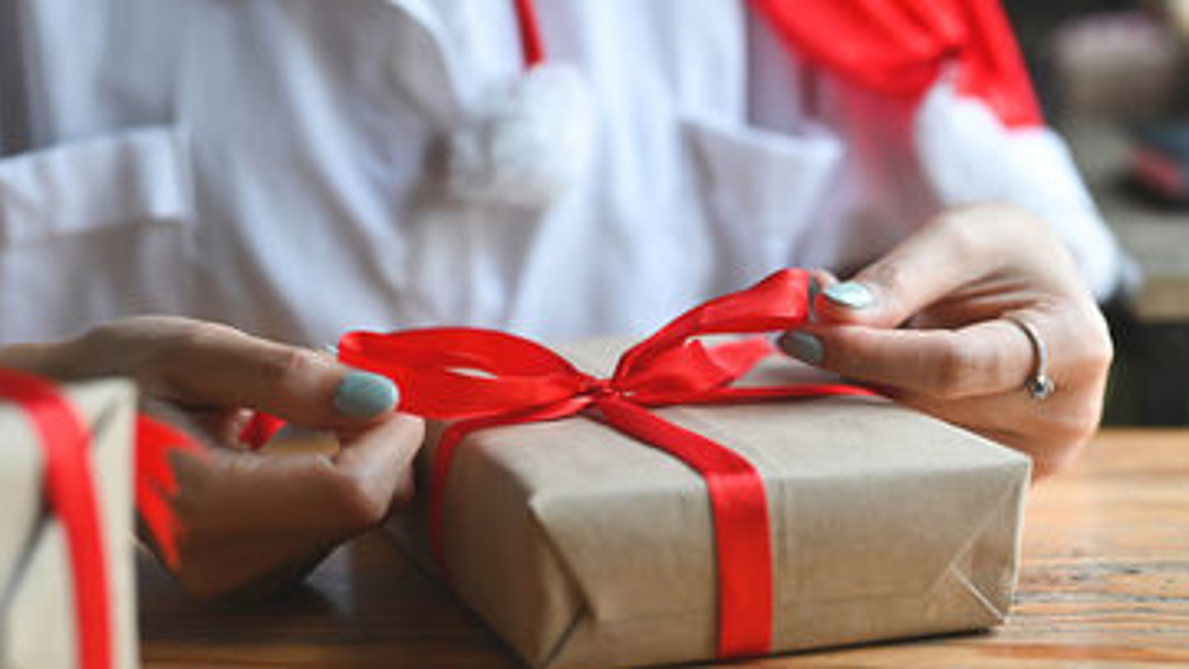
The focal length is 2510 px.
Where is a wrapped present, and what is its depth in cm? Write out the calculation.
Pixel: (696, 495)
Opposite edges: (340, 350), (1012, 542)
Size in the image = √((1012 - 340)² + (542 - 350)²) = 699 px
True size ≈ 19.2 cm
Depth = focal length · true size / size in the image = 2510 · 19.2 / 699 = 68.9 cm
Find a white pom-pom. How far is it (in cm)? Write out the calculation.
Pixel: (525, 140)
Opposite edges: (456, 192), (587, 90)
Size in the image = √((587 - 456)² + (192 - 90)²) = 166 px
True size ≈ 6.4 cm
Depth = focal length · true size / size in the image = 2510 · 6.4 / 166 = 96.8 cm
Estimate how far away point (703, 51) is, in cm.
103.2
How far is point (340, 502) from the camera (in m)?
0.703
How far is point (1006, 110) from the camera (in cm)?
103.5
